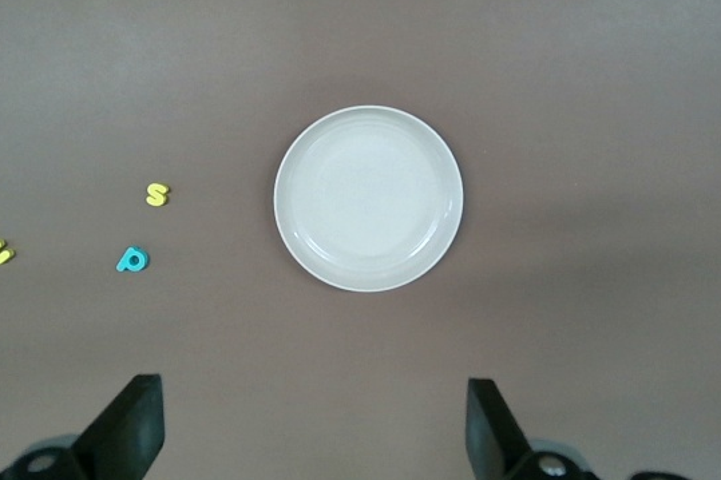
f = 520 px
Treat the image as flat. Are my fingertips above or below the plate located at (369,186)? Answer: Below
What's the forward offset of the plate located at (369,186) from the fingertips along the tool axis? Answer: About 40 cm
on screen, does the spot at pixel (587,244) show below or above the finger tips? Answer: Above
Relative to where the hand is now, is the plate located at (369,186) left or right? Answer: Right
